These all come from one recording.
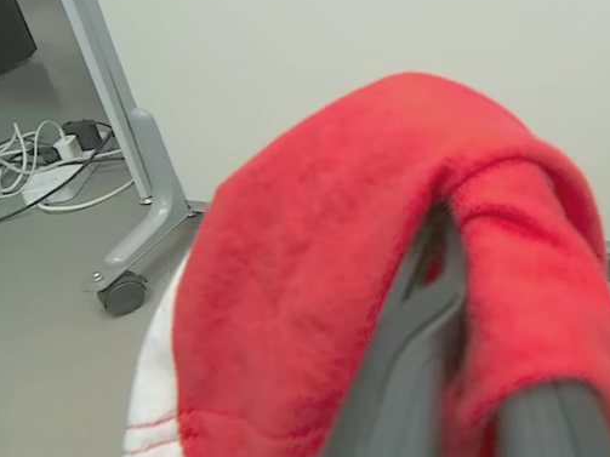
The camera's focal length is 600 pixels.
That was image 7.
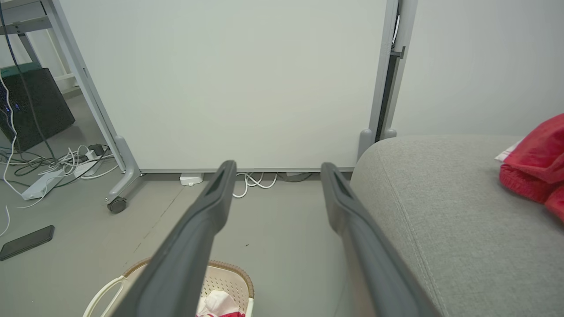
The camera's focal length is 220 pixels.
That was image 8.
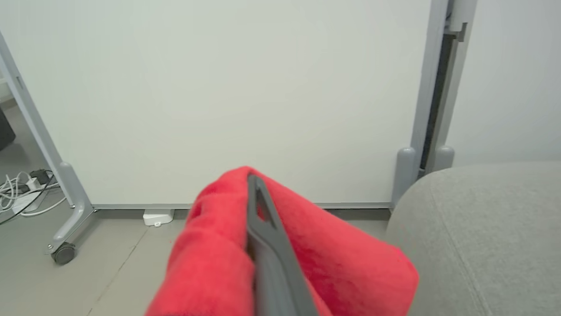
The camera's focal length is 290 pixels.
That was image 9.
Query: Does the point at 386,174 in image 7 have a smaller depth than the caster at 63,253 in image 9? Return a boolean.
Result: true
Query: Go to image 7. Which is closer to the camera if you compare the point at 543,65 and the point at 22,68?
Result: the point at 543,65
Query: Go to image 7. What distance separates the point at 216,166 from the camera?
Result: 97.6 cm
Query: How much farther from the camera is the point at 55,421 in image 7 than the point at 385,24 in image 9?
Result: 26.3 cm
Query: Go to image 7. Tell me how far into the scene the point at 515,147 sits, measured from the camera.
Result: 7.7 cm
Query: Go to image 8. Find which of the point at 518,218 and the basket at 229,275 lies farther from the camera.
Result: the basket at 229,275
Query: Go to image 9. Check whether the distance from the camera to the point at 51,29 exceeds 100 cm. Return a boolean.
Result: false
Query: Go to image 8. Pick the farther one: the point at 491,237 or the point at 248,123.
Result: the point at 248,123
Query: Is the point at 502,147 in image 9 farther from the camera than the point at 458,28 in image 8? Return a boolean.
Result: true
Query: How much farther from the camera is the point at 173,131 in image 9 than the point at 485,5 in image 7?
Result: 10.0 cm
